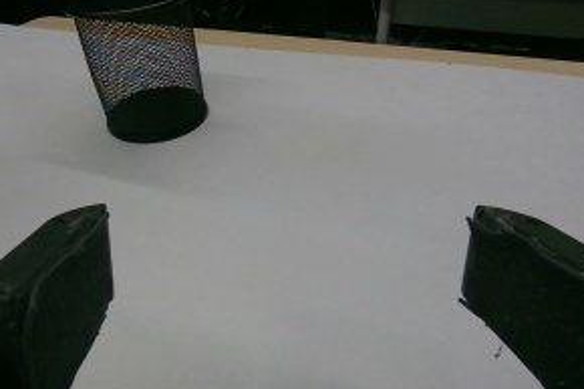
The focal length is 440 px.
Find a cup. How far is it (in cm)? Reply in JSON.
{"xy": [131, 13], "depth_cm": 26.9}
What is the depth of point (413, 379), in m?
0.178
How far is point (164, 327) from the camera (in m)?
0.205
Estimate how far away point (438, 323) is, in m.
0.197
